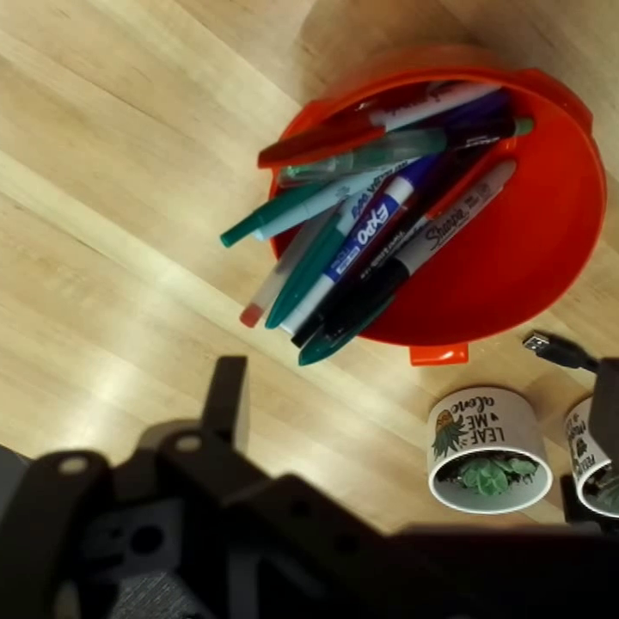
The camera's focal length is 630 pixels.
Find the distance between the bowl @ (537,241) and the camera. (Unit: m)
0.310 metres.
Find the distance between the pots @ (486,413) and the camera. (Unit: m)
0.422 metres.
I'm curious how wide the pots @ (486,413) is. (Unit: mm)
75 millimetres.
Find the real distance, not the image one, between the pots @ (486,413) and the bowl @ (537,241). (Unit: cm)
15.2 centimetres.
